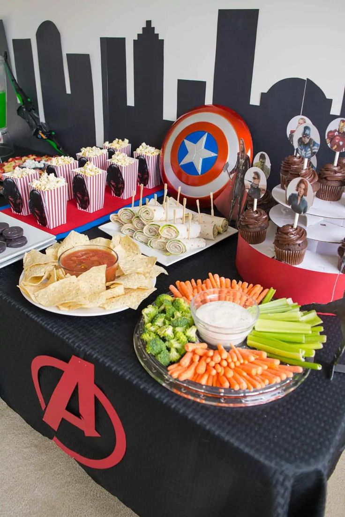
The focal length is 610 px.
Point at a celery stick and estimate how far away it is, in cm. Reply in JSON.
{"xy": [282, 327], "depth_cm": 116.4}
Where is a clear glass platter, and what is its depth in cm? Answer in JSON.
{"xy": [213, 391], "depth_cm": 107.5}
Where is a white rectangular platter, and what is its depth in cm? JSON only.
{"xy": [159, 254], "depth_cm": 151.8}
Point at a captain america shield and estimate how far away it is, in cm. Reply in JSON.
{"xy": [203, 152], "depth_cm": 176.5}
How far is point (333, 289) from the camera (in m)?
1.286
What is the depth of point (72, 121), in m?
2.347
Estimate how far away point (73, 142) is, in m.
2.403
